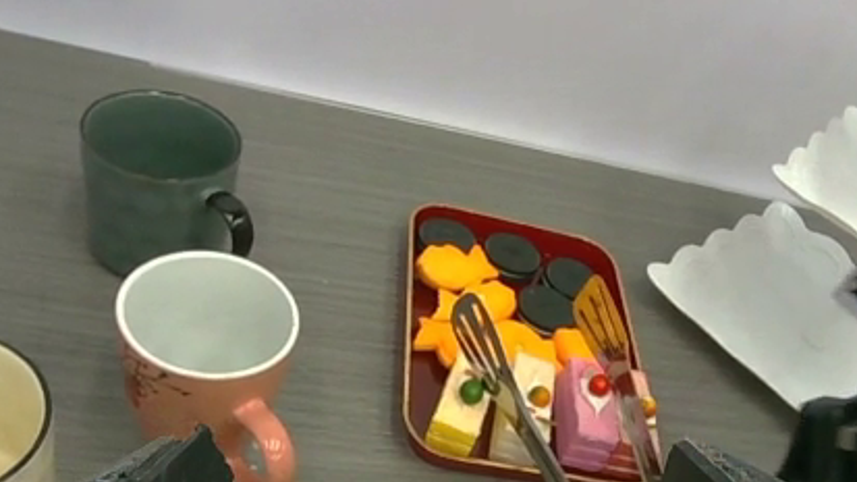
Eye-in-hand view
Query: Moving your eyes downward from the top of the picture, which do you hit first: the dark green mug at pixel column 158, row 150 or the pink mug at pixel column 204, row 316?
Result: The dark green mug
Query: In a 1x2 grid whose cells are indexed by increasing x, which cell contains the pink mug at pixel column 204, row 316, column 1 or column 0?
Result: Column 0
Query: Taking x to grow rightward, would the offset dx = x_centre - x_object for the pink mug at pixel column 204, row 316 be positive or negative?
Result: Positive
